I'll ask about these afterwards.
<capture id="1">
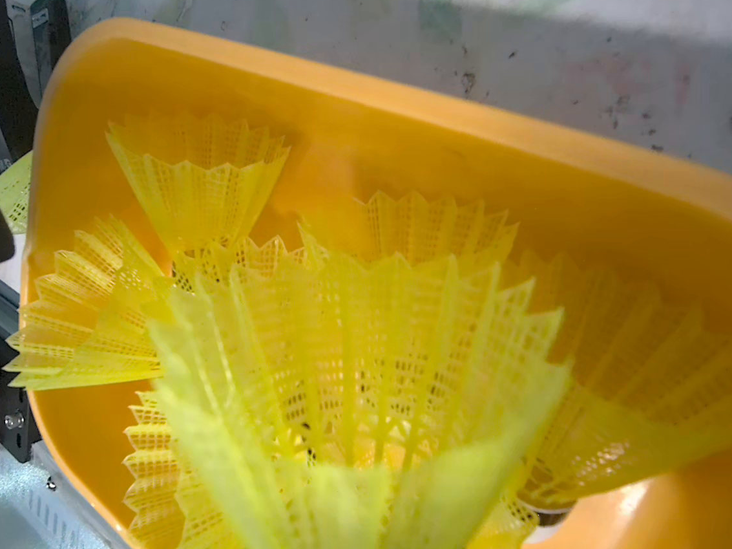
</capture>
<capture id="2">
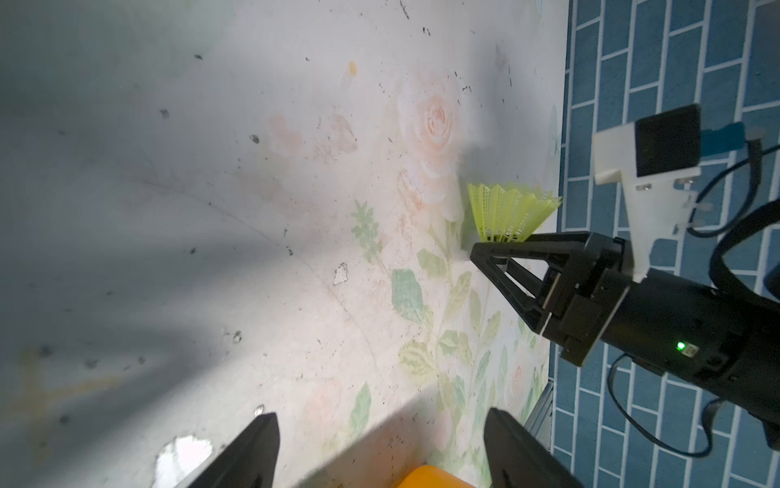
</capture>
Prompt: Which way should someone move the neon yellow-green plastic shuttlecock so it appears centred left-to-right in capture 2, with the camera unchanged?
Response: left

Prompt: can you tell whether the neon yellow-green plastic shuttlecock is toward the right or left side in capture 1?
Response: left

